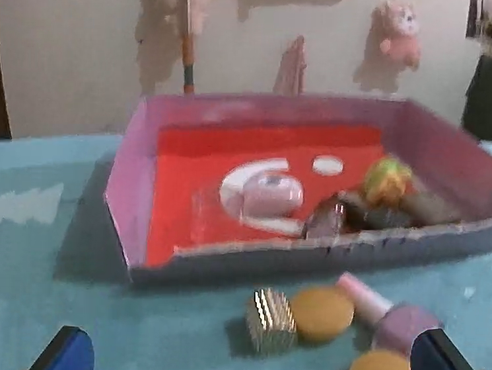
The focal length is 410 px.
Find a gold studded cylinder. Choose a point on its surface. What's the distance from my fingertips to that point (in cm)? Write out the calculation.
Where the fingertips would meet: at (248, 324), depth ≈ 13.1 cm
Gold studded cylinder: at (269, 320), depth ≈ 21.7 cm
Forward = object depth - fingertip depth = 21.7 - 13.1 = 8.6 cm
Right of the fingertips ≈ 1.1 cm
Down from the fingertips ≈ 2.0 cm
Straight-line distance = √(forward² + right² + down²) = √(8.6² + 1.1² + 2.0²) = 8.9 cm
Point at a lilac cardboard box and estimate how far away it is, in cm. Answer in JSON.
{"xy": [445, 158], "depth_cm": 39.2}
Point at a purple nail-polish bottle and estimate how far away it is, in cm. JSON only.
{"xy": [397, 325], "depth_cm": 21.7}
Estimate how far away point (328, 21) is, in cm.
127.6
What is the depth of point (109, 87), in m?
1.31
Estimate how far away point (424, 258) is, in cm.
28.8
